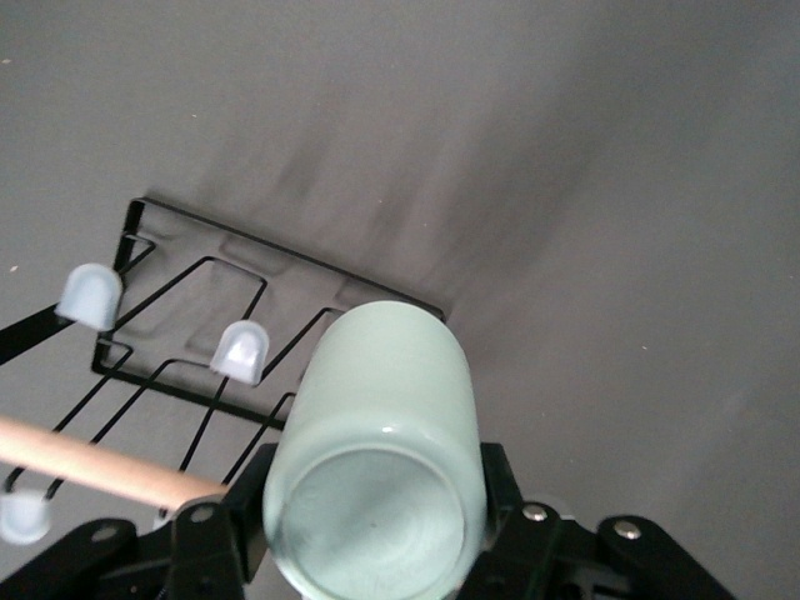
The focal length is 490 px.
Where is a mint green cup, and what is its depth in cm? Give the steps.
Position in the image: (376, 493)
Edges: (278, 450), (479, 450)
Size in pixels = 479 − 278 = 201 px
True size ≈ 5.3 cm
Distance from the camera = focal length × true size ÷ size in pixels = 490 × 5.3 ÷ 201 = 12.9 cm
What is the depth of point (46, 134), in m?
0.30
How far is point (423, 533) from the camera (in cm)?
12.3
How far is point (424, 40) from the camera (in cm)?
31.0
